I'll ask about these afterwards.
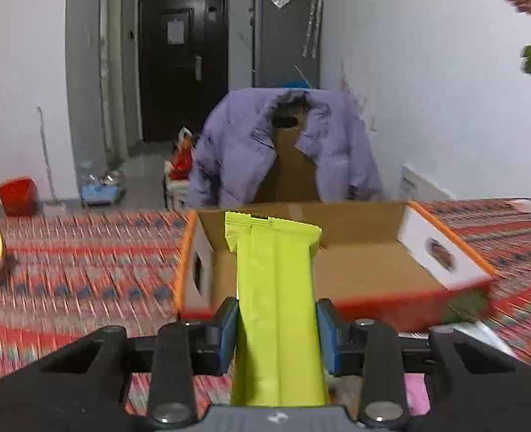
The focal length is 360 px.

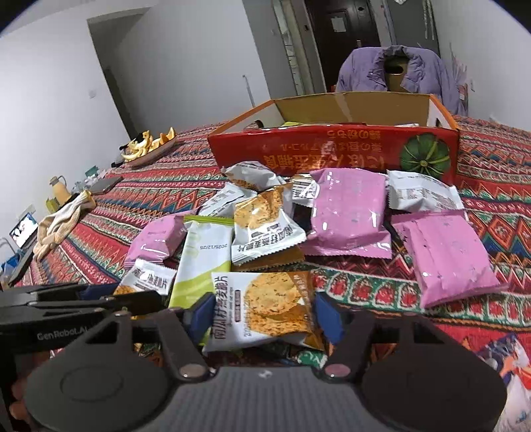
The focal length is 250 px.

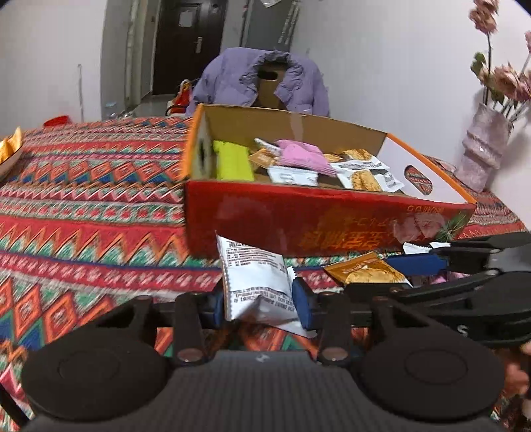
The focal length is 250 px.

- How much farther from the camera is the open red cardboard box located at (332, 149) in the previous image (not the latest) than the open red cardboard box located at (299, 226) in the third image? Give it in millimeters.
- 77 mm
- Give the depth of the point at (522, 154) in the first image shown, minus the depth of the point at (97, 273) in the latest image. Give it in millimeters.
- 658 mm
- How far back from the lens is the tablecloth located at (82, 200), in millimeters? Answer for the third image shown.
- 214 mm
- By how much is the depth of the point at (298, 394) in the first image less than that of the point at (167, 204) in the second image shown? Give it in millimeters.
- 241 mm
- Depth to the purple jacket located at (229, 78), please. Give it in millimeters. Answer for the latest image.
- 931 mm
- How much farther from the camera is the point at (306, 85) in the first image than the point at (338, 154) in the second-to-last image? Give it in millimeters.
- 2324 mm
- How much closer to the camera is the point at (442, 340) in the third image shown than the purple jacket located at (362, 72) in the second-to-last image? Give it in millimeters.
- 835 mm
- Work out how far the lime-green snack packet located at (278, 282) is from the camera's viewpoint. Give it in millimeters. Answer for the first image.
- 157 mm
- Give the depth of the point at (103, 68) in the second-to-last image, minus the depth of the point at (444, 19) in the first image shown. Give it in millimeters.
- 1817 mm
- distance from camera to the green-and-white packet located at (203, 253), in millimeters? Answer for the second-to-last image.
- 205 mm
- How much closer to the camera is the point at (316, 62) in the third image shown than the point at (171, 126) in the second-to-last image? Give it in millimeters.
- 1625 mm
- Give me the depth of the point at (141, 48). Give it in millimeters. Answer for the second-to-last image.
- 2466 mm
